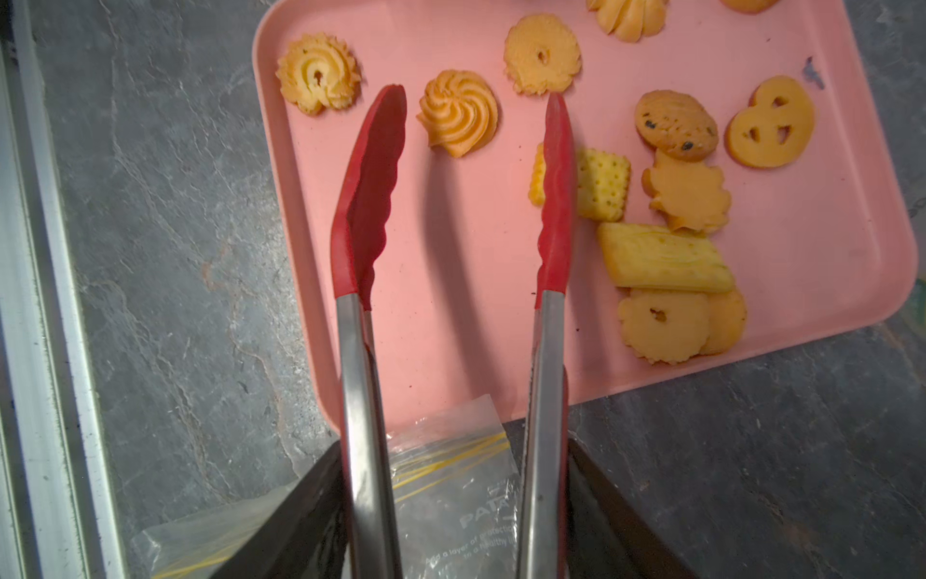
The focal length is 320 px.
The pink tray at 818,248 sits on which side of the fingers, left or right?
Right, no doubt.

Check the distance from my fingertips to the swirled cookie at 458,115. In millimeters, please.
Roughly 144 millimeters.

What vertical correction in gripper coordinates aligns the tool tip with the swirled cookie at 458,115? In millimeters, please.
It's 84 millimeters up.

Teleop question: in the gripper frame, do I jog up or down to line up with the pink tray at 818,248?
It's up in the gripper's frame.

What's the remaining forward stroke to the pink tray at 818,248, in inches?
About 4 inches along the axis.

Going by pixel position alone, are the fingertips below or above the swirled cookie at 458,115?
In the image, the fingertips are below the swirled cookie at 458,115.

